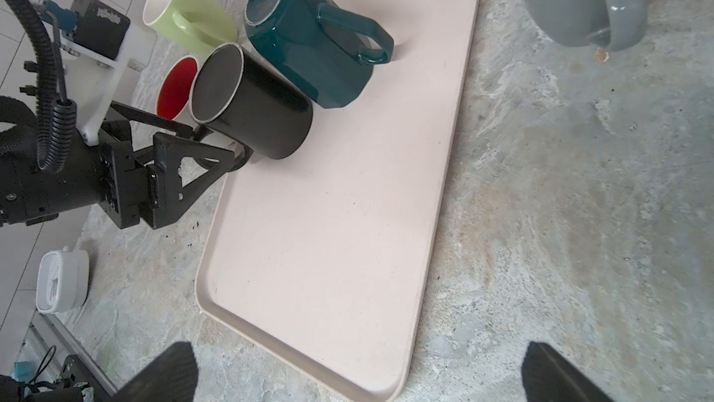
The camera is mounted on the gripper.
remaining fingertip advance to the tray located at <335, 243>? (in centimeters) 19.0
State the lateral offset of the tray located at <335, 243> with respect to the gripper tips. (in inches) 0.9 left
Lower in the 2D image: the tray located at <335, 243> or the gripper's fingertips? the gripper's fingertips
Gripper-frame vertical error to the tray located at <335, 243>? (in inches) 4.5 down
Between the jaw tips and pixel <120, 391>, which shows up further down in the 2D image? pixel <120, 391>
